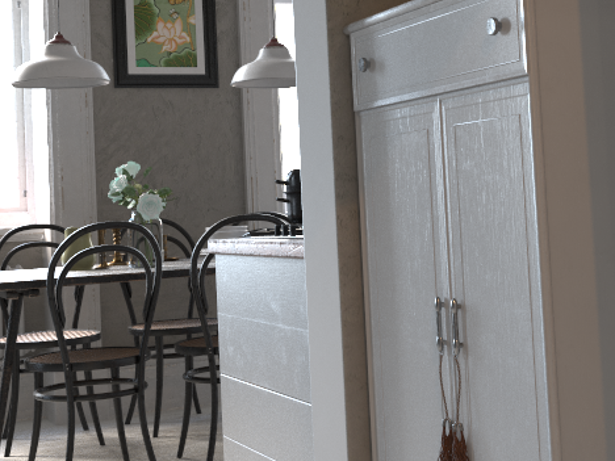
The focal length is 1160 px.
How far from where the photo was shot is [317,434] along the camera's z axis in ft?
8.06

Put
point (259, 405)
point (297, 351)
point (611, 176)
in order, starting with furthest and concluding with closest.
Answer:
point (259, 405), point (297, 351), point (611, 176)

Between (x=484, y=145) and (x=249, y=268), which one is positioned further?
(x=249, y=268)

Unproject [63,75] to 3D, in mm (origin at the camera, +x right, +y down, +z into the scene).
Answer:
(-908, -579, 4357)

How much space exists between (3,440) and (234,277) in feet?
8.13

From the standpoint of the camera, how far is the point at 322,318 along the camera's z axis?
2.40 m

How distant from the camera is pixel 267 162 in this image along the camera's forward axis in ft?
19.2

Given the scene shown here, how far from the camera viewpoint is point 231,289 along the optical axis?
307 cm

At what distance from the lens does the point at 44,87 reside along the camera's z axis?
15.4 feet

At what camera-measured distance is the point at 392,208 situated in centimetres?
218

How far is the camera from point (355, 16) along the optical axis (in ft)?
7.62

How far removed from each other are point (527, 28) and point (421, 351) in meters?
0.66

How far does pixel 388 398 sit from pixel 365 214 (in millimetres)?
355

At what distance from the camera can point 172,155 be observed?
5678 mm

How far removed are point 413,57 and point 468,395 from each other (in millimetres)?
599

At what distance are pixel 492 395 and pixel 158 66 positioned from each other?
4.02 metres

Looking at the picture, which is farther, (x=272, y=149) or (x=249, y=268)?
(x=272, y=149)

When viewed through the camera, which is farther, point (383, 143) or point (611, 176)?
point (383, 143)

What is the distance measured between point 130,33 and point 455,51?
388 cm

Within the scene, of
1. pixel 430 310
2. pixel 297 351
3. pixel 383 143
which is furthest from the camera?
pixel 297 351

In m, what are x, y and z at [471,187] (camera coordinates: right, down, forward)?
(0.27, -0.07, 1.92)

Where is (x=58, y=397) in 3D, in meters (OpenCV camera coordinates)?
(-0.84, 0.56, 4.04)

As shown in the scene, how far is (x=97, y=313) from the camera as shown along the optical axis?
18.1 ft
